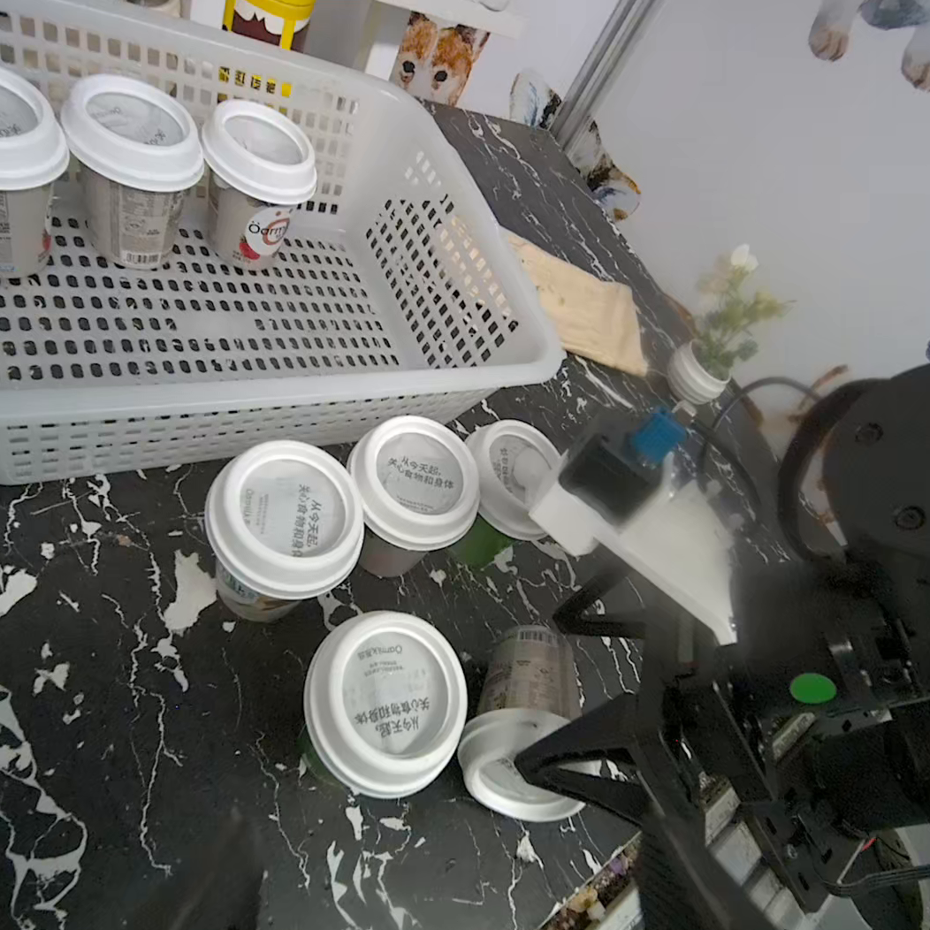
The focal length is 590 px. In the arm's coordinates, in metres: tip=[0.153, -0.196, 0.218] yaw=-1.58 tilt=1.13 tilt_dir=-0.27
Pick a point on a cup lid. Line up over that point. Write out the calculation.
Cup lid: pixel (257, 148)
Spot straight below the gripper: (220, 910)
Error right in the picture ≈ -0.070 m (measured parallel to the ground, though from here the point appears right of the landing spot)
Error up in the picture ≈ 0.387 m
Picture right, in the arm's axes = (cos(yaw), sin(yaw)) = (cos(-1.58), sin(-1.58)) = (-0.009, -1.000)
Picture up, in the arm's axes = (-sin(yaw), cos(yaw)) = (1.000, -0.009)
Move = error right × picture right + error up × picture up = -0.070 × (-0.009, -1.000) + 0.387 × (1.000, -0.009) = (0.388, 0.067) m
New position = tip + move = (0.153, -0.196) + (0.388, 0.067) = (0.541, -0.129) m
Length of the move = √(0.388² + 0.067²) = 0.394 m
Lined up to begin with (within 0.02 m)? 0.394 ≥ 0.02, so no
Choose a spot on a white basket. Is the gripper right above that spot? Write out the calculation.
White basket: pixel (80, 369)
Spot straight below the gripper: (220, 910)
Error right in the picture ≈ -0.124 m
Error up in the picture ≈ 0.238 m
Picture right, in the arm's axes = (cos(yaw), sin(yaw)) = (cos(-1.58), sin(-1.58)) = (-0.009, -1.000)
Picture up, in the arm's axes = (-sin(yaw), cos(yaw)) = (1.000, -0.009)
Move = error right × picture right + error up × picture up = -0.124 × (-0.009, -1.000) + 0.238 × (1.000, -0.009) = (0.239, 0.122) m
New position = tip + move = (0.153, -0.196) + (0.239, 0.122) = (0.392, -0.074) m
Length of the move = √(0.239² + 0.122²) = 0.268 m
Lined up (within 0.02 m)? 0.268 ≥ 0.02, so no
